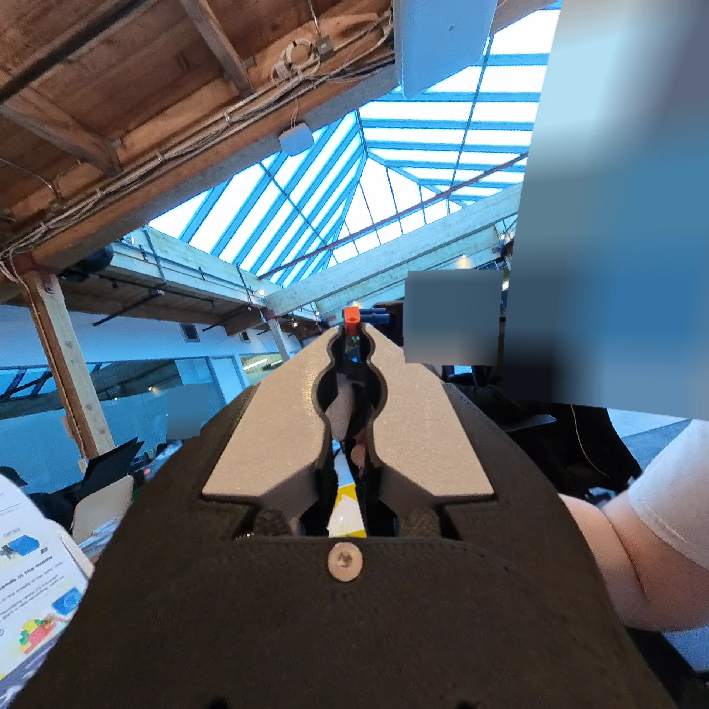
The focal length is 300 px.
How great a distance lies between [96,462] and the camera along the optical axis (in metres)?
1.44

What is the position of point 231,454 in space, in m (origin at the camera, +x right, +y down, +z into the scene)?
(-0.030, 0.025, 0.073)

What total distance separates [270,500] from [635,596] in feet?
1.27

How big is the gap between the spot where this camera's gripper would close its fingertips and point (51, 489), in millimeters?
4815

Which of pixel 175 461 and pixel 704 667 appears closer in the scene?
pixel 175 461

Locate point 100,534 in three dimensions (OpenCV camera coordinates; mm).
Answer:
(-1368, 968, 1602)

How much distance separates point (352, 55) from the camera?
2.04 metres

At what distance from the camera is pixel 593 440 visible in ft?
3.30

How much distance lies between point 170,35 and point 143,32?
151mm

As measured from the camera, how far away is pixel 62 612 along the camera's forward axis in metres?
0.38

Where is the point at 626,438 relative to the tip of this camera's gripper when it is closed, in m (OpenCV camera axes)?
(1.746, 0.553, 1.754)

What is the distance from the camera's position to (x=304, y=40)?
2.08 meters

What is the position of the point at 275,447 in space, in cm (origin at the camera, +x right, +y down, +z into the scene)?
(-2.0, 2.3, 7.5)

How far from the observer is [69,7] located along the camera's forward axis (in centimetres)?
162.5

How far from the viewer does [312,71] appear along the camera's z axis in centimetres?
205.9

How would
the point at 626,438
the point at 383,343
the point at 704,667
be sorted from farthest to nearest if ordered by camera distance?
the point at 626,438
the point at 704,667
the point at 383,343

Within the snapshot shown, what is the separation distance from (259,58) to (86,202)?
176.8 cm

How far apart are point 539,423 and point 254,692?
43.53 inches

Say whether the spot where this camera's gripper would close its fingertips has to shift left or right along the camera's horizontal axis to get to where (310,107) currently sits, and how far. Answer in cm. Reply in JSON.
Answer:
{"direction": "left", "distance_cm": 31.9}

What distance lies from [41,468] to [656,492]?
489.3cm

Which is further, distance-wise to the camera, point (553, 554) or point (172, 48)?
point (172, 48)

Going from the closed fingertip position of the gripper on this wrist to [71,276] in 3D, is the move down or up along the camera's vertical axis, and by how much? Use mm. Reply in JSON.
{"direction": "up", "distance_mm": 938}

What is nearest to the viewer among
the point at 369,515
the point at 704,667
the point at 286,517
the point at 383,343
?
the point at 286,517

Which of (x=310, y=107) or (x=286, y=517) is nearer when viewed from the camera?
(x=286, y=517)

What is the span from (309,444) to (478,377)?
1131 millimetres

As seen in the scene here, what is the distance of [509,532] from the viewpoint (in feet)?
0.19

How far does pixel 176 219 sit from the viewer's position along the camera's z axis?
4.86 meters
